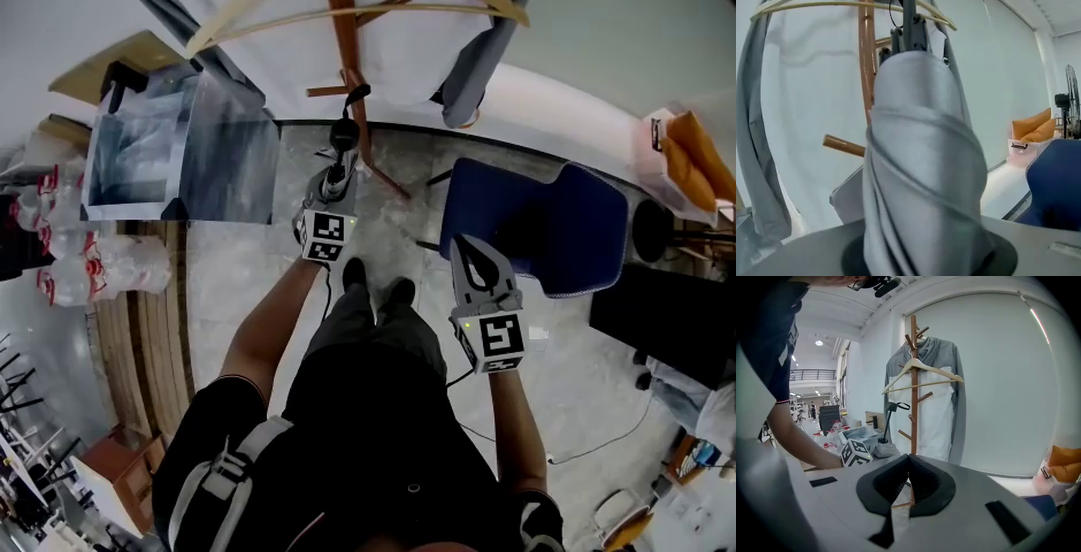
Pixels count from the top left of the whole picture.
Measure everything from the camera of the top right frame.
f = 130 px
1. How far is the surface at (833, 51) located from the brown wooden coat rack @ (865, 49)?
About 7 cm
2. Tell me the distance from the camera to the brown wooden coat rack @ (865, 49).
About 22 cm
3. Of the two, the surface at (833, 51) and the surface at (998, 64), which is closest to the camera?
The surface at (833, 51)
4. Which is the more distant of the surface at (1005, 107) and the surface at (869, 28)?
The surface at (1005, 107)
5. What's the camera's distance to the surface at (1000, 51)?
About 103 cm
